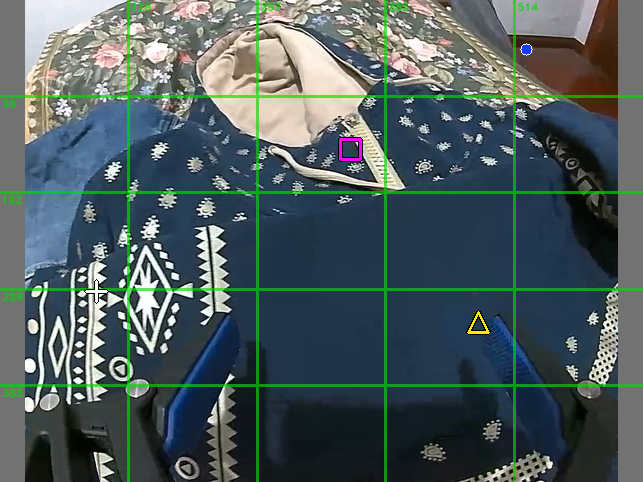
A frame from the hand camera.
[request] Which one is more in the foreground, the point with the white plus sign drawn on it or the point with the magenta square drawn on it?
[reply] The point with the white plus sign drawn on it
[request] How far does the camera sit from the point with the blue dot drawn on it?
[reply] 139.6 centimeters
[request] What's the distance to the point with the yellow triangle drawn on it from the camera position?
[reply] 16.1 centimeters
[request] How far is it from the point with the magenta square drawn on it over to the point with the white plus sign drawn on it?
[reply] 18.2 centimeters
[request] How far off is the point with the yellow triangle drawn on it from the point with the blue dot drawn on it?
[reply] 189.8 centimeters
